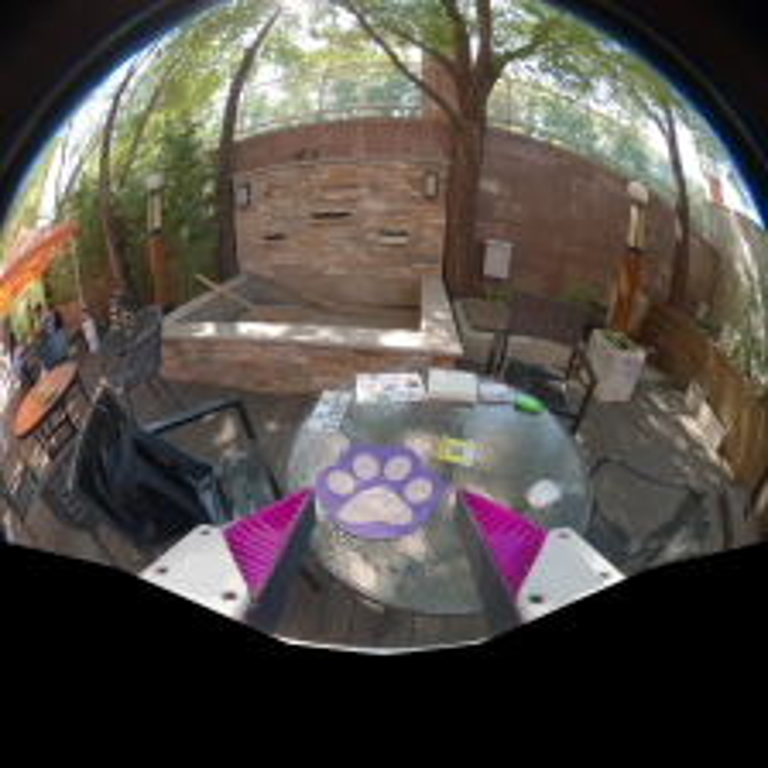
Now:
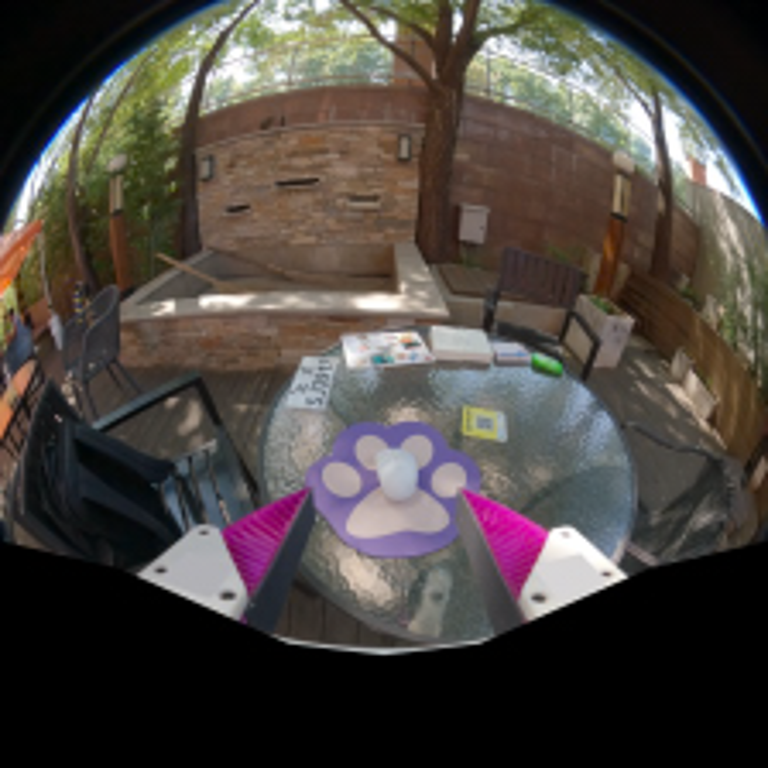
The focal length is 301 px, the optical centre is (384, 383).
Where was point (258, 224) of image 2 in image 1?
[293, 254]
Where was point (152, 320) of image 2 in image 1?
[193, 340]
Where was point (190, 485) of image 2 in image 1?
[223, 485]
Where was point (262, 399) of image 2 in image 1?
[290, 420]
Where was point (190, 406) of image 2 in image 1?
[225, 421]
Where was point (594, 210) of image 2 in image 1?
[615, 242]
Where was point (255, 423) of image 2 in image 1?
[282, 441]
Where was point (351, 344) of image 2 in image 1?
[363, 382]
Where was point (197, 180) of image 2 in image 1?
[234, 205]
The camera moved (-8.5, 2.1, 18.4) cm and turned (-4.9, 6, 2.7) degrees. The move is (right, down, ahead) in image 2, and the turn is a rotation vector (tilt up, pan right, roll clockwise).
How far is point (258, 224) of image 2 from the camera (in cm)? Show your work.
Same point in image 1: (293, 254)
Lens distortion: too large to triangulate
Estimated depth: about 284.4 cm
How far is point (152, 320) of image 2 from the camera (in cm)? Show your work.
Same point in image 1: (193, 340)
Lens distortion: too large to triangulate
Estimated depth: about 154.3 cm
